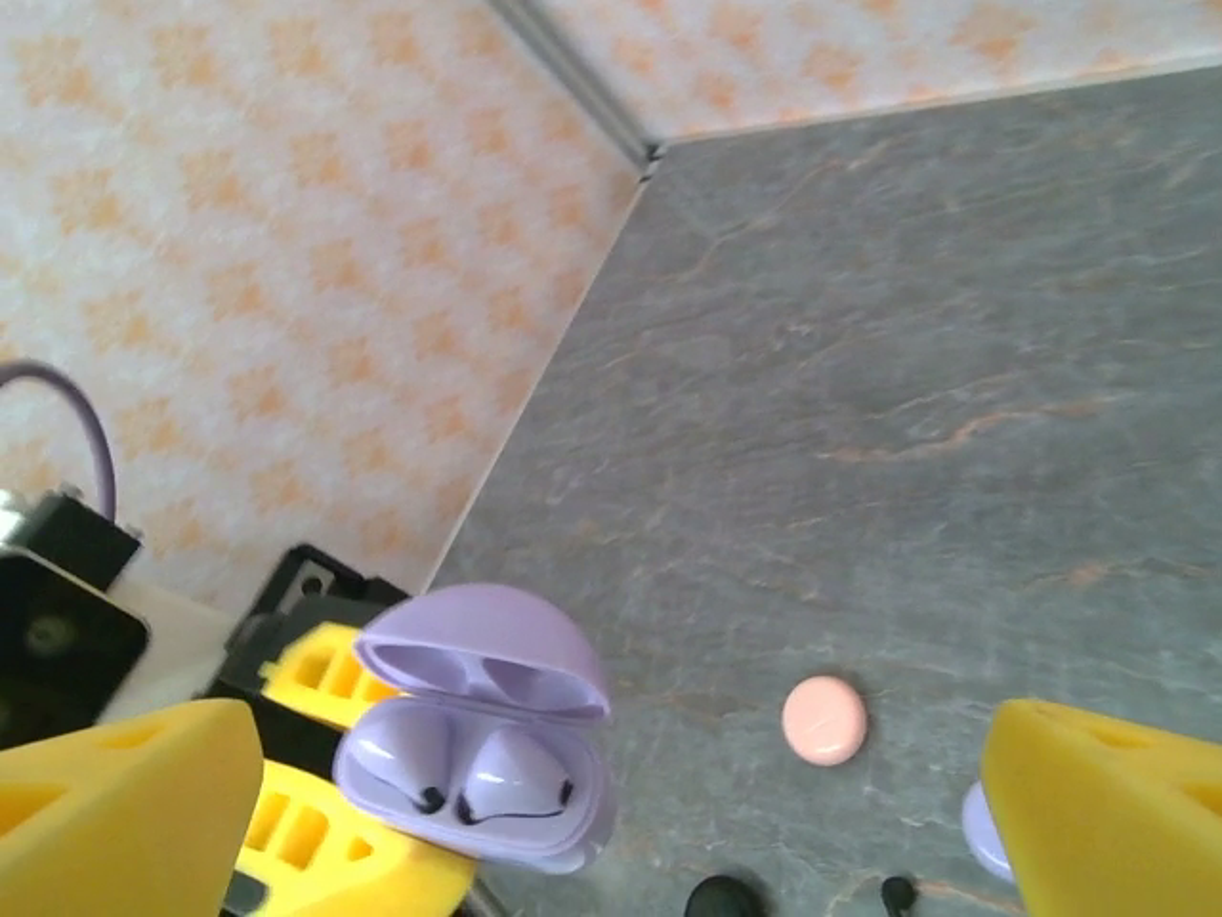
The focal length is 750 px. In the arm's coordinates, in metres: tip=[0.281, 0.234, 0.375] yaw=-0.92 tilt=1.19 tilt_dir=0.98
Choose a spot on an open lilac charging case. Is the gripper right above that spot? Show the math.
Open lilac charging case: pixel (478, 736)
Where the gripper would land: (1139, 909)
Gap right in the picture ≈ -0.039 m
Gap up in the picture ≈ 0.008 m
Picture right, in the arm's axes = (cos(yaw), sin(yaw)) = (cos(-0.92), sin(-0.92)) = (0.606, -0.796)
Picture up, in the arm's axes = (-sin(yaw), cos(yaw)) = (0.796, 0.606)
Move = gap right × picture right + gap up × picture up = -0.039 × (0.606, -0.796) + 0.008 × (0.796, 0.606) = (-0.017, 0.036) m
Target = tip + move = (0.281, 0.234) + (-0.017, 0.036) = (0.264, 0.270) m
Length of the move = √((-0.017)² + 0.036²) = 0.040 m
Lined up (within 0.02 m)? 0.040 ≥ 0.02, so no
